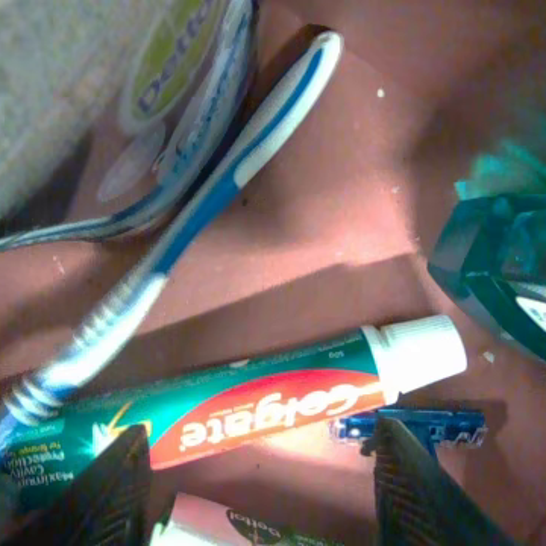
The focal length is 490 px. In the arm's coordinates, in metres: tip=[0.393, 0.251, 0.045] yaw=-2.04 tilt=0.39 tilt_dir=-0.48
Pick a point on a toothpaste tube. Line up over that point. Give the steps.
Toothpaste tube: at (235, 402)
Spot straight below the gripper: (242, 396)
Gap right in the image ≈ -0.002 m
Gap up in the image ≈ -0.002 m
Image right, in the arm's axes = (cos(yaw), sin(yaw)) = (cos(-2.04), sin(-2.04)) = (-0.452, -0.892)
Image up, in the arm's axes = (-sin(yaw), cos(yaw)) = (0.892, -0.452)
Move = gap right × image right + gap up × image up = -0.002 × (-0.452, -0.892) + (-0.002) × (0.892, -0.452) = (-0.001, 0.003) m
Target = tip + move = (0.393, 0.251) + (-0.001, 0.003) = (0.392, 0.254) m
Distance to move = √((-0.001)² + 0.003²) = 0.003 m
Lined up to begin with (within 0.02 m)? 0.003 < 0.02, so yes
